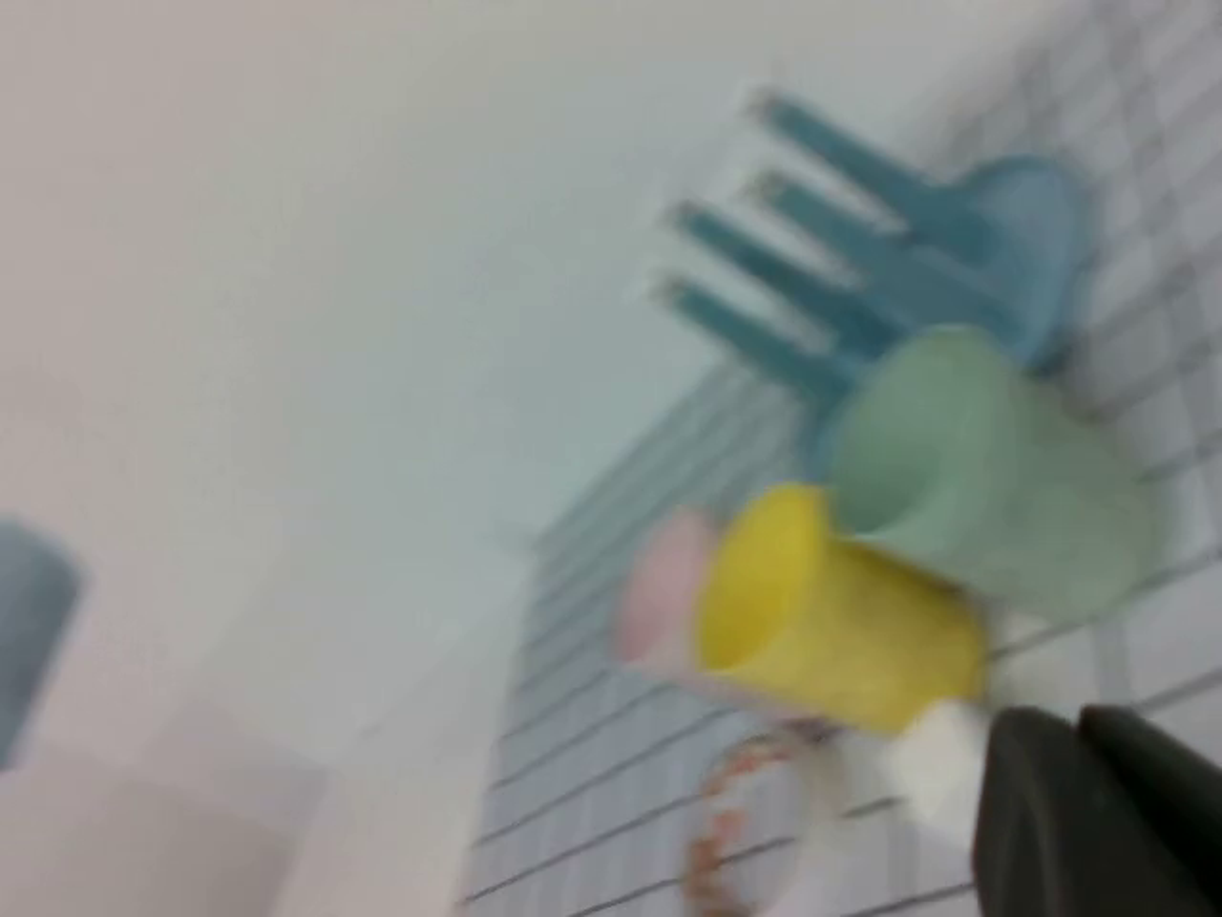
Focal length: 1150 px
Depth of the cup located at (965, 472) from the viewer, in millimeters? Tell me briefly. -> The cup located at (965, 472) sits 317 millimeters from the camera.
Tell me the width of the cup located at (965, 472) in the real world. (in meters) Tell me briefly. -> Side to side, the width of the cup located at (965, 472) is about 0.064 meters.
